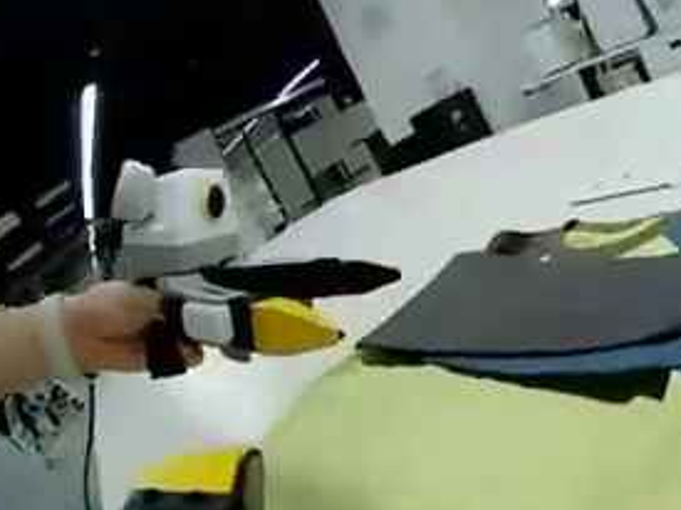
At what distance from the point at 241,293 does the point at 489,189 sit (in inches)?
22.11

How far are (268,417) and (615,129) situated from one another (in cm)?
63.3

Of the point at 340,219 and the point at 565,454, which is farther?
the point at 340,219

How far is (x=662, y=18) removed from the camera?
6.023ft

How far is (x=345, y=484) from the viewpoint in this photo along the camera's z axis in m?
0.293

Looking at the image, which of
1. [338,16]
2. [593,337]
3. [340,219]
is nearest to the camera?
[593,337]

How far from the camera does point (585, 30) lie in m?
2.234

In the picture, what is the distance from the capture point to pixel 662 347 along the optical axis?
0.203 meters

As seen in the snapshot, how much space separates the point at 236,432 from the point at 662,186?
1.512 feet

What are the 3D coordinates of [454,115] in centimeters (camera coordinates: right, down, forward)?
(60.2, -76.5, 274.4)

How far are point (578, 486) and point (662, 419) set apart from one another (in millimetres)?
45

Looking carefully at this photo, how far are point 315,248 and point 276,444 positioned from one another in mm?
777

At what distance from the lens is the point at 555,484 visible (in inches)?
7.60

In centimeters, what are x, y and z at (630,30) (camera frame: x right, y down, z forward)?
(127.8, -106.3, 198.7)

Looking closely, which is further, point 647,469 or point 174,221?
point 174,221

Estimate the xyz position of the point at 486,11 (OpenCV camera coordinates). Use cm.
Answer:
(79.9, -148.0, 283.3)

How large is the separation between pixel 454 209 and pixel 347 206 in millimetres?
781

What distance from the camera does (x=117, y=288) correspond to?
32.8cm

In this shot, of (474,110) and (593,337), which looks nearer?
(593,337)

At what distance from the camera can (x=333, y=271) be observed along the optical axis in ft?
1.147

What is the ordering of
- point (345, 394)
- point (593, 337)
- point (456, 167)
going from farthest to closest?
1. point (456, 167)
2. point (345, 394)
3. point (593, 337)

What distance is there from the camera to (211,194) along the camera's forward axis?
0.340m

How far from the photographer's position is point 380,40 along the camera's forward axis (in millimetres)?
3126
